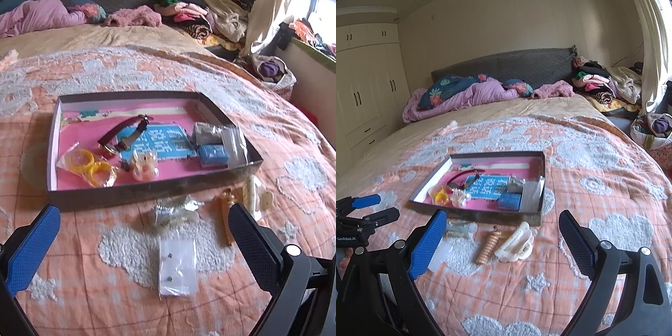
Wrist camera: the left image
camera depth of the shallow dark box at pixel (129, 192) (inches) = 9.1
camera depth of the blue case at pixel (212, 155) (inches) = 11.9
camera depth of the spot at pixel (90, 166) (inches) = 10.1
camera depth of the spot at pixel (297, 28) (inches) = 53.0
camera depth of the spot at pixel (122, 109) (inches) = 15.3
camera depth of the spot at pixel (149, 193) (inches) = 9.7
